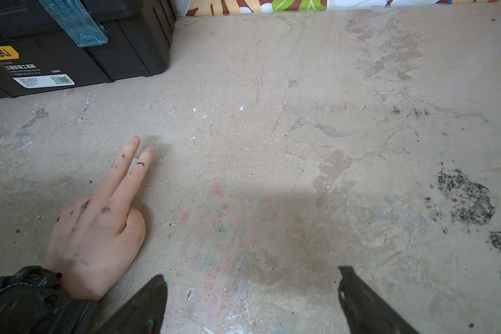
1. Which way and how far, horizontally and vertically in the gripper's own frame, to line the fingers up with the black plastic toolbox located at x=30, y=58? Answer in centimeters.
The gripper should go 33.4 centimeters to the left and 10.1 centimeters up.
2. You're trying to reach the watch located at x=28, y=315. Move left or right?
For the watch located at x=28, y=315, it's left.
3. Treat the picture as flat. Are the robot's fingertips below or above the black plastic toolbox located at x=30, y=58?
In the picture, the robot's fingertips are below the black plastic toolbox located at x=30, y=58.
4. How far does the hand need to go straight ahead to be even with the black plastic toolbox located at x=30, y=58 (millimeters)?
Close to 267 millimeters.
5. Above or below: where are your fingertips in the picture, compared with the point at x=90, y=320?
In the picture, the fingertips are above the point at x=90, y=320.
